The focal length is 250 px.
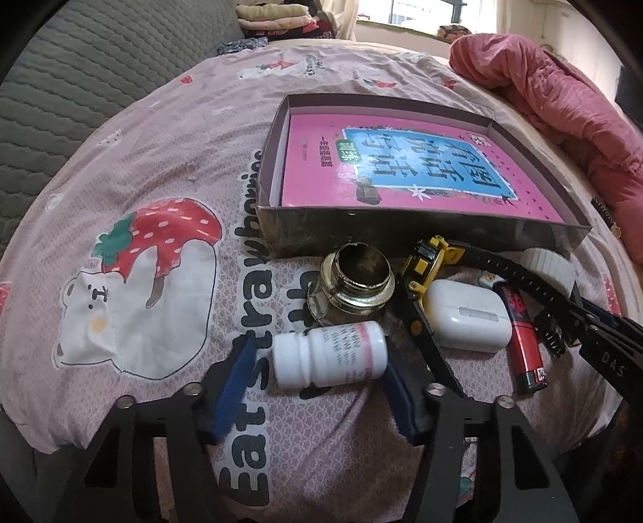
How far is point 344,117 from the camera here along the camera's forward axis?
0.852 feet

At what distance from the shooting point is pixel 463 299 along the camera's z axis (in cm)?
12.1

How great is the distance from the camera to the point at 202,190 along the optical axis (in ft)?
0.611

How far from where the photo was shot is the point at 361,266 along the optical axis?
11.7cm

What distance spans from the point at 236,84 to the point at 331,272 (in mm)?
488

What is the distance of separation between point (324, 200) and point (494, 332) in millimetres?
137

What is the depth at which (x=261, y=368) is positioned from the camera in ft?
0.370

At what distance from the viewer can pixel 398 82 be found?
38.3cm

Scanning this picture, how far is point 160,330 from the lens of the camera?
119 millimetres

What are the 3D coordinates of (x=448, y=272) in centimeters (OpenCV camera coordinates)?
(8.4, -0.3, 14.4)

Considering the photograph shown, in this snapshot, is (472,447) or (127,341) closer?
(472,447)

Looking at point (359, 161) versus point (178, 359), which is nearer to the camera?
point (178, 359)

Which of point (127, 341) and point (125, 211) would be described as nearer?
point (127, 341)

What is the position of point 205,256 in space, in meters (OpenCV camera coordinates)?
(-0.069, -0.012, 0.141)

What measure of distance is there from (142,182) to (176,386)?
0.678 feet

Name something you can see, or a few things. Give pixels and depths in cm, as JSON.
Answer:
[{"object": "white pill bottle", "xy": [329, 353], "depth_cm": 10.0}, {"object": "pink book", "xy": [409, 168], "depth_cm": 19.4}, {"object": "red lighter", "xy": [525, 345], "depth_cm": 10.8}, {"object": "white earbud case", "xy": [467, 318], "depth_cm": 11.3}, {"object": "brass fitting", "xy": [356, 283], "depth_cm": 10.6}, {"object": "yellow-and-black watch", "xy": [428, 260], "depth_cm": 11.5}]

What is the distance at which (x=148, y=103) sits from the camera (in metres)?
0.353

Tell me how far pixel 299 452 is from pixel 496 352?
12.3cm
